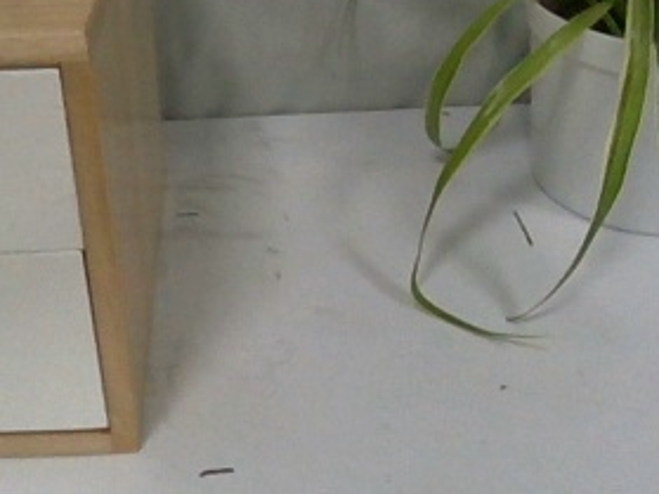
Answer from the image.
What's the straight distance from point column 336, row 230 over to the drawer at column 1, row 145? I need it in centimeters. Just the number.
30.2
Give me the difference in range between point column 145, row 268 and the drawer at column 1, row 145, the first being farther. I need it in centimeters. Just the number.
15.3
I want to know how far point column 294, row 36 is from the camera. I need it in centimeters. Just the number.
68.9
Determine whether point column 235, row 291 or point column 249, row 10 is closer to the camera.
point column 235, row 291
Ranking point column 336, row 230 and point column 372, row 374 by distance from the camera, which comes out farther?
point column 336, row 230
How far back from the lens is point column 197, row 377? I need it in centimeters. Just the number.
49.8
